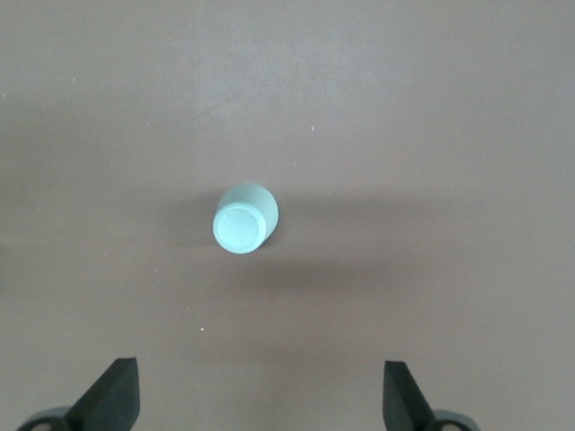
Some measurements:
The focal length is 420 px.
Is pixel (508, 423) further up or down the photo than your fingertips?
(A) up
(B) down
(B) down
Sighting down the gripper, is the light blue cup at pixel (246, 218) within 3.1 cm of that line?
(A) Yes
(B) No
(B) No
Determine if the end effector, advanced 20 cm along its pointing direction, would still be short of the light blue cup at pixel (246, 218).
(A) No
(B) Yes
(B) Yes
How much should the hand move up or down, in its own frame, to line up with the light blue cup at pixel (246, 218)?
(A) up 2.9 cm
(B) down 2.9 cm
(A) up 2.9 cm
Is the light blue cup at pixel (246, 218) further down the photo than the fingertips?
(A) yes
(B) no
(B) no
